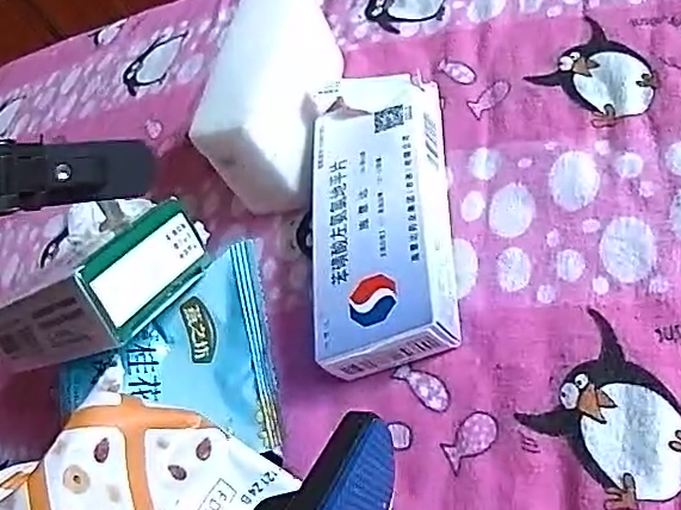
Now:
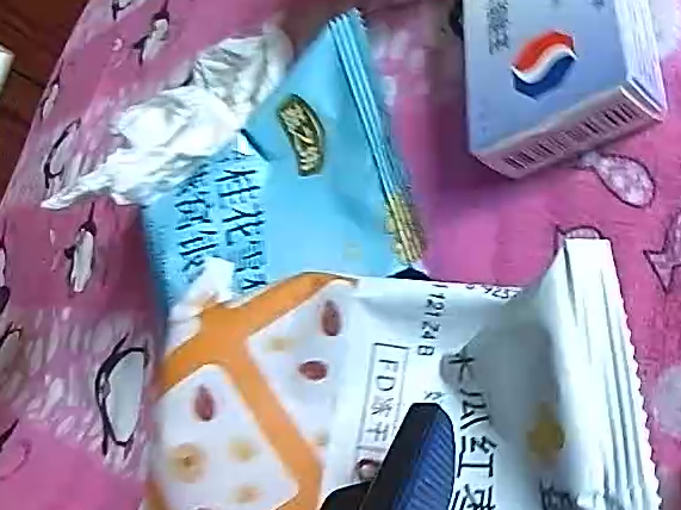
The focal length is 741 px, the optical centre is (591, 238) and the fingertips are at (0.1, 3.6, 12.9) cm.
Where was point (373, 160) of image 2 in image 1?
[251, 362]
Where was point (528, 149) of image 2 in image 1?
[358, 362]
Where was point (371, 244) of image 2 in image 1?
[243, 428]
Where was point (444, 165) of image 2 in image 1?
[290, 361]
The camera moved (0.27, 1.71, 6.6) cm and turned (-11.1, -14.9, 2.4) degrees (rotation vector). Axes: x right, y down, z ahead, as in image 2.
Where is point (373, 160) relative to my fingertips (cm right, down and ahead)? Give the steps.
In image 1: (251, 362)
Lens distortion: too large to triangulate
Estimated depth ~ 18.1 cm
Right of the camera ~ -5.5 cm
Down from the camera ~ -2.0 cm
Offset = (right, down, depth) - fingertips = (-5.5, -2.0, 18.1) - (0.1, 3.6, 12.9) = (-5.6, -5.6, 5.2) cm
Between the fingers? no
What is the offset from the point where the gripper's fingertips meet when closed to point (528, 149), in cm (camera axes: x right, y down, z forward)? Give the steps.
In image 1: (358, 362)
Lens distortion: too large to triangulate
Estimated depth ~ 17.4 cm
Right of the camera = (x - centre x) * depth / focal length = (528 - 591) * 17.4 / 741 = -1.5 cm
Down from the camera = (y - centre y) * depth / focal length = (149 - 238) * 17.4 / 741 = -2.1 cm
Offset = (right, down, depth) - fingertips = (-1.5, -2.1, 17.4) - (0.1, 3.6, 12.9) = (-1.6, -5.7, 4.5) cm
Between the fingers? no
